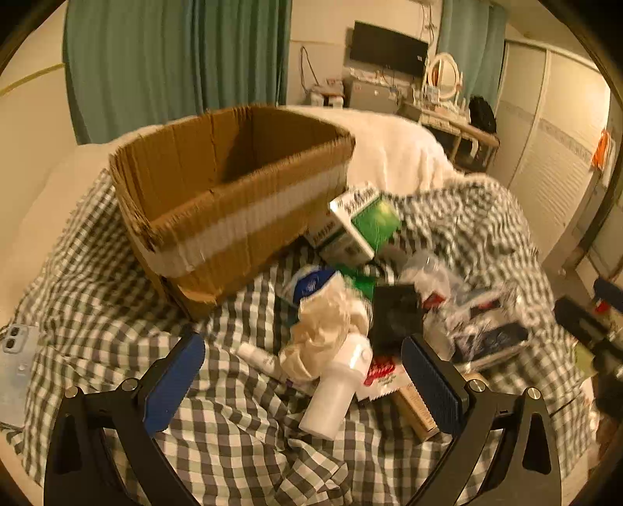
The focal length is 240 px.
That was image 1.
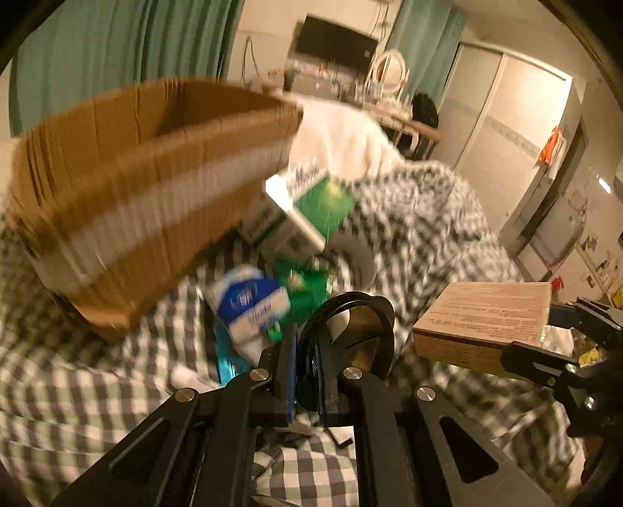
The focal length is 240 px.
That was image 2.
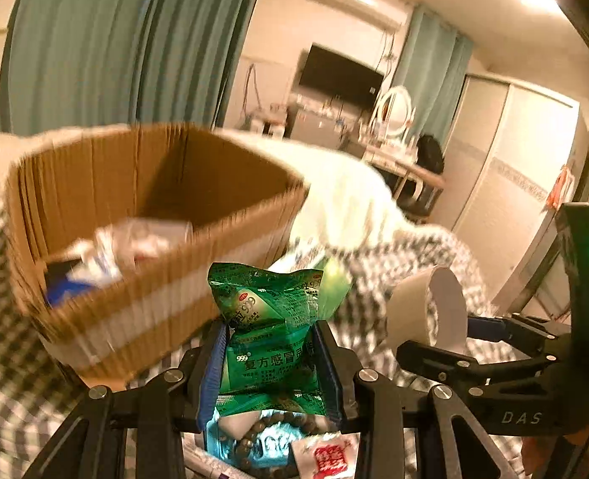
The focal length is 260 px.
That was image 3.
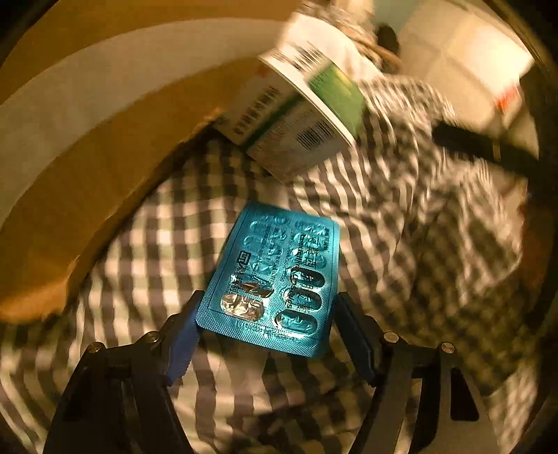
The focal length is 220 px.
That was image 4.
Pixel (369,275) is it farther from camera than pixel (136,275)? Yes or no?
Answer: yes
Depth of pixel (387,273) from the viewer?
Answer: It's roughly 16 centimetres from the lens.
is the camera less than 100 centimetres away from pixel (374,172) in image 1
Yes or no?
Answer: yes
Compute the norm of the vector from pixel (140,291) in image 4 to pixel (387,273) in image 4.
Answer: About 18 centimetres.
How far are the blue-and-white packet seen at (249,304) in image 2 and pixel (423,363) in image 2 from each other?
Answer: Just about 17 centimetres.
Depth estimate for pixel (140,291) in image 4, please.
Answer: I'd say 10 centimetres.
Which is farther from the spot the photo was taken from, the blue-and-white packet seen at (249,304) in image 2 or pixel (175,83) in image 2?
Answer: Pixel (175,83) in image 2 is more distant.
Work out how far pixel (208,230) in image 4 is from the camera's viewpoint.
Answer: 13 centimetres.
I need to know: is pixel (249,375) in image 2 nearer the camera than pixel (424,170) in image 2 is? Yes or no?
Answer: yes
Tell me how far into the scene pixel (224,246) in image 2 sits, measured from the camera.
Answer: 25 centimetres or so.
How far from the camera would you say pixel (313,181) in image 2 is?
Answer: Roughly 24 centimetres from the viewpoint.
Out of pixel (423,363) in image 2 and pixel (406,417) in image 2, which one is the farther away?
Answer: Pixel (423,363) in image 2 is further.
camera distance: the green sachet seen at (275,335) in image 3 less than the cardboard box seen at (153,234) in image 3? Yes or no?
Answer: yes
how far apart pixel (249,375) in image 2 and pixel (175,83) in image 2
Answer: Straight line: 39 centimetres.
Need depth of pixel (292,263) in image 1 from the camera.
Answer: Somewhere near 30 centimetres.
